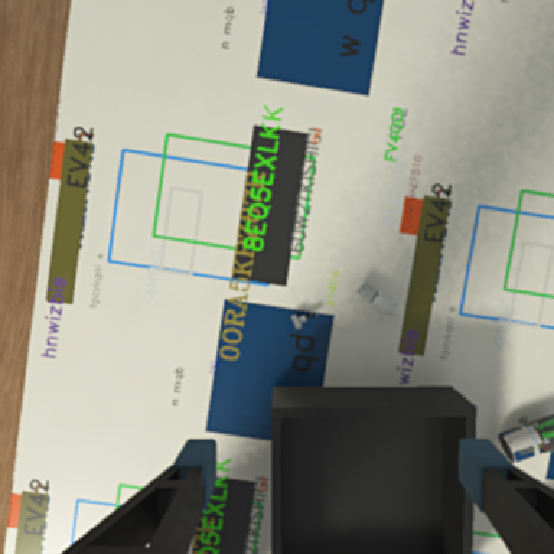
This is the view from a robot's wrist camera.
The distance from the fingertips to the bolt is 25.6 centimetres.
Distance from the claw tips to the bin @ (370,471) is estimated at 29.7 centimetres.
Along where the gripper points, the separation between its tips and the plug is 25.2 centimetres.
In the wrist camera view, aligning the jaws with the plug takes a move of 5.1 centimetres right and 2.0 centimetres up.
The gap between the jaw tips and the battery is about 32.0 centimetres.
